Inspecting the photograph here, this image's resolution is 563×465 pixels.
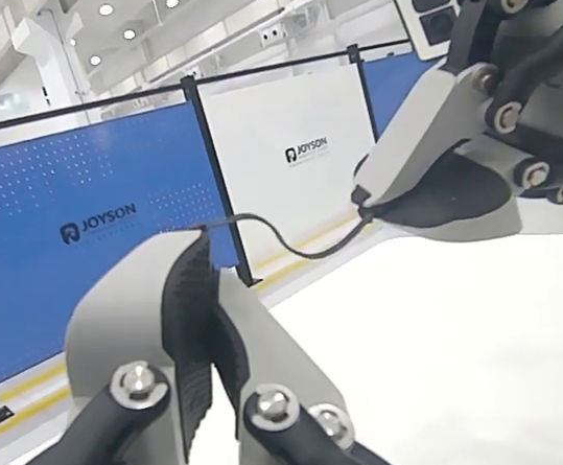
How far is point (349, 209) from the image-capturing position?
339.9cm

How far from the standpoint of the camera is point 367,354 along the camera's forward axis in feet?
1.621

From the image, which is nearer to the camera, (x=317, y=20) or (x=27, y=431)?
(x=27, y=431)

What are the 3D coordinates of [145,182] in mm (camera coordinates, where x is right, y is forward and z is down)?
(-656, 2404, -249)

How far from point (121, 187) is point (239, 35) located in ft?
14.907

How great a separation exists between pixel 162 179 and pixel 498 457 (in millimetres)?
2296

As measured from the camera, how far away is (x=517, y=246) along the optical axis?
0.677 meters

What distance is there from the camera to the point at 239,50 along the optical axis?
6506 millimetres

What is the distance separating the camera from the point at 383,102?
140.14 inches

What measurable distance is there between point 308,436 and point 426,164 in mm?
115

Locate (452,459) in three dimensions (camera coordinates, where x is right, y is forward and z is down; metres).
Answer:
(0.113, 0.335, 0.149)

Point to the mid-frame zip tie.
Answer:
[302,254]

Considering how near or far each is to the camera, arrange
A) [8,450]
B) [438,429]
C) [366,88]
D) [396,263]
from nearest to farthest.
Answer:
1. [438,429]
2. [396,263]
3. [8,450]
4. [366,88]

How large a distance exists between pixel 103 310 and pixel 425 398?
14.04 inches

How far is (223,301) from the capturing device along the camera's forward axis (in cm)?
12.0

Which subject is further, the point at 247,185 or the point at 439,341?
the point at 247,185

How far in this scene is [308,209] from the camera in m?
3.155

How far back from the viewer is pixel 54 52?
5.626 meters
